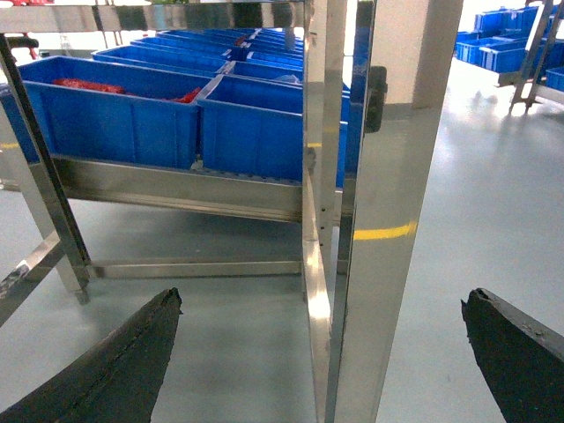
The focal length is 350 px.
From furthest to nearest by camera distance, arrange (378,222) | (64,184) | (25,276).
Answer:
(64,184) → (25,276) → (378,222)

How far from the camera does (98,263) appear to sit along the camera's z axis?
92.6 centimetres

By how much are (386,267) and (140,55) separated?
5.173 feet

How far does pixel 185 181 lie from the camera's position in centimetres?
85.1

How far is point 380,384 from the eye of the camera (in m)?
0.28

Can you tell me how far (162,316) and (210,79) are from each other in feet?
3.66

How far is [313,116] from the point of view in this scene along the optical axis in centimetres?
68.1

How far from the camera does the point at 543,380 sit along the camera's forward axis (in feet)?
0.24

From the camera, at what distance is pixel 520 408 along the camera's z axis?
0.260ft

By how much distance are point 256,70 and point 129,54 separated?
0.51 m

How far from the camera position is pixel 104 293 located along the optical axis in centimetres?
91.9

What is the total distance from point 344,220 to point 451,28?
10.9cm

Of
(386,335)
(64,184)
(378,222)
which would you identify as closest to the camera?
(378,222)

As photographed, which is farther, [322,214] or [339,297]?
[322,214]

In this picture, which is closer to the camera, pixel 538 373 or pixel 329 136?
pixel 538 373

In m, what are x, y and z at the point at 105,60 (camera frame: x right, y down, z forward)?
(-0.626, -0.543, 1.203)

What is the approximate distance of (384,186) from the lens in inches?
7.09

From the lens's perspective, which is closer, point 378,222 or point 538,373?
point 538,373

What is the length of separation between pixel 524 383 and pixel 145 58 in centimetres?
169.0

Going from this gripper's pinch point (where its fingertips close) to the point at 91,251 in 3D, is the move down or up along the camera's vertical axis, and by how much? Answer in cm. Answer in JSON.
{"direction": "down", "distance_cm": 8.0}

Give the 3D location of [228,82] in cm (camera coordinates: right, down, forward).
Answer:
(-18.2, -41.8, 108.1)

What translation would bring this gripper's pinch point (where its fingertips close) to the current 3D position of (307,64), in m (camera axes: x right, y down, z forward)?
(0.028, -0.306, 0.547)

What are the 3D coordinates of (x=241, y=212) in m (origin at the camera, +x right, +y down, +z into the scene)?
(-0.120, -0.014, 0.902)

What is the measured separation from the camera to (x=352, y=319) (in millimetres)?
231

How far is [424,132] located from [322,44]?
1.665 ft

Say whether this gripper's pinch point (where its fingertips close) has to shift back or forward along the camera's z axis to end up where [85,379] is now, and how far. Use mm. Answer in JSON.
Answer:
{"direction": "back", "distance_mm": 35}

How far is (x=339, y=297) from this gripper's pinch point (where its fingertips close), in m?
0.15
